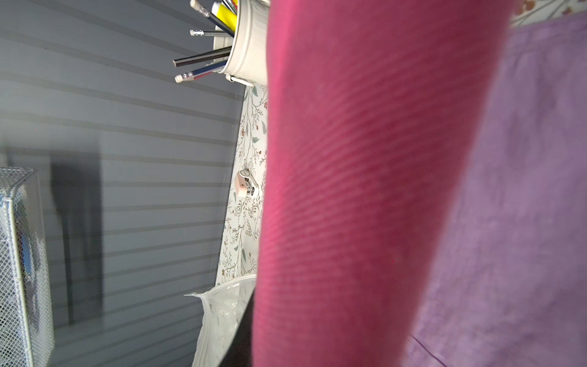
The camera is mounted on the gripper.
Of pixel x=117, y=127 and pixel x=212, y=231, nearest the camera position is pixel x=117, y=127.
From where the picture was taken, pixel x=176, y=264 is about 57.8 centimetres away.
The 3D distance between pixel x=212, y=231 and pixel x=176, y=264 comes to 12.6 centimetres.
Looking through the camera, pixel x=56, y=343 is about 48.5 centimetres away.
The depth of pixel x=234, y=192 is 51.9 centimetres.
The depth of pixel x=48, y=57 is 33.2 centimetres.
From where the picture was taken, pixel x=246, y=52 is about 25.5 centimetres away.
